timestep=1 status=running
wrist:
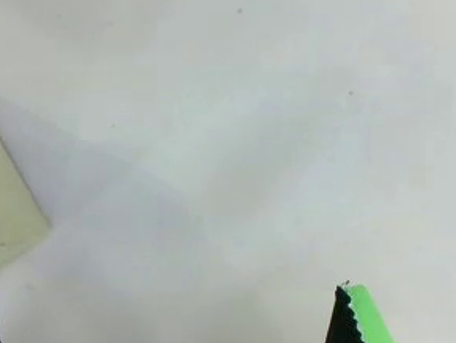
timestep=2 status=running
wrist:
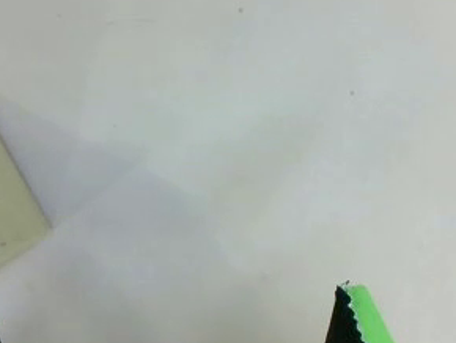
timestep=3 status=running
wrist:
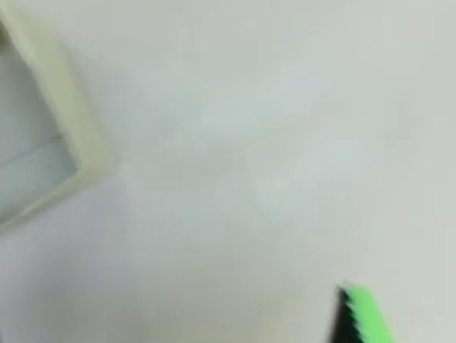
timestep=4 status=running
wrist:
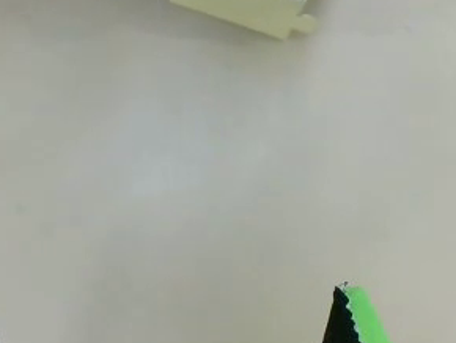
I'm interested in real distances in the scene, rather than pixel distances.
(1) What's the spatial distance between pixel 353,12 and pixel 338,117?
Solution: Approximately 2.9 inches.
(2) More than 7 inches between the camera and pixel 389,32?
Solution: Yes.
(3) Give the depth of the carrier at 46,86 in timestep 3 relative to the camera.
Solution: Estimated at 8.2 inches.
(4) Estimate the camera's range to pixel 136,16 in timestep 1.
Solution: I'd say 9.5 inches.
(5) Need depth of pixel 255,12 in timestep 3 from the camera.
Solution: Somewhere near 11.7 inches.
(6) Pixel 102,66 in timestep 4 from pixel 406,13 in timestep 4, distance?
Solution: The distance is about 8.4 inches.
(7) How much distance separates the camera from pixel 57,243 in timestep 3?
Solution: Approximately 11.4 inches.
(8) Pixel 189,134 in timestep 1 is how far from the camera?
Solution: The depth is 9.4 inches.
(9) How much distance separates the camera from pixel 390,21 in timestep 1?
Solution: Somewhere near 9.6 inches.
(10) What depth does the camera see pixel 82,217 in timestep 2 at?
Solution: Around 9.3 inches.
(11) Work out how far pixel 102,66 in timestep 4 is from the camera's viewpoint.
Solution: About 14.6 inches from the camera.
